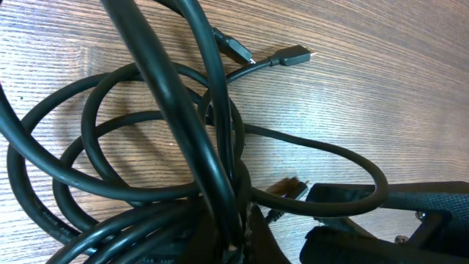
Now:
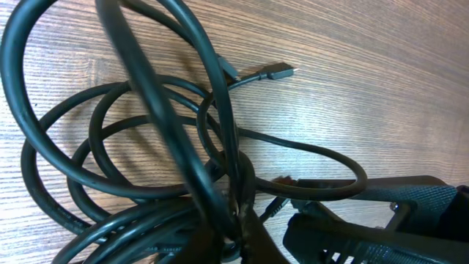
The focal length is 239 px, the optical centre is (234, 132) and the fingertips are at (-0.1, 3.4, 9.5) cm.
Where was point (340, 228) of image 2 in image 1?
[368, 246]
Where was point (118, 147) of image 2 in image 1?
[114, 145]
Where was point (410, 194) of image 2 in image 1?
[443, 204]
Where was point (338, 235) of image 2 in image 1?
[366, 253]
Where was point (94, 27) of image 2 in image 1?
[86, 11]
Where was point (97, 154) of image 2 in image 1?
[91, 152]
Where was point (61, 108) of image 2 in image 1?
[50, 102]
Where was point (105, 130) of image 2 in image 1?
[101, 127]
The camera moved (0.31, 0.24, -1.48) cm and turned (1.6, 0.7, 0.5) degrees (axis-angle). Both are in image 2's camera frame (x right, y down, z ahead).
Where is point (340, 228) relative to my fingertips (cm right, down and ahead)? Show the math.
Same point in image 1: (368, 246)
Lens distortion: small
Corrected for the turn = (368, 246) rotated by (-1.6, -0.7, -0.5) degrees = (367, 252)
Shift in x = 367 - 340 = 27 px
Pixels from centre = 367 - 234 = 133 px
Depth = (focal length * move right - pixels from centre * move ahead) / shift = (239 * 0.31 - 133 * (-1.48)) / 27 = (74.09 - (-196.84)) / 27 = 270.93 / 27 = 10.0 cm
Right of the camera = (x - centre x) * depth / focal length = (340 - 234) * 10.0 / 239 = 4.4 cm
Down from the camera = (y - centre y) * depth / focal length = (228 - 132) * 10.0 / 239 = 4.0 cm
Offset = (right, down, depth) - fingertips = (4.4, 4.0, 10.0) - (-0.1, 3.4, 9.5) = (4.5, 0.6, 0.5) cm
Between the fingers? maybe
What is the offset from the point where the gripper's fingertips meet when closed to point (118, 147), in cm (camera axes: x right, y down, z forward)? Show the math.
Same point in image 1: (114, 145)
Lens distortion: small
Corrected for the turn = (114, 145) rotated by (-1.6, -0.7, -0.5) degrees = (110, 153)
Shift in x = 110 - 118 = -8 px, too small to triangulate
Estimated depth: about 15.3 cm
Right of the camera = (x - centre x) * depth / focal length = (118 - 234) * 15.3 / 239 = -7.4 cm
Down from the camera = (y - centre y) * depth / focal length = (147 - 132) * 15.3 / 239 = 1.0 cm
Offset = (right, down, depth) - fingertips = (-7.4, 1.0, 15.3) - (-0.1, 3.4, 9.5) = (-7.3, -2.4, 5.8) cm
Between the fingers? no
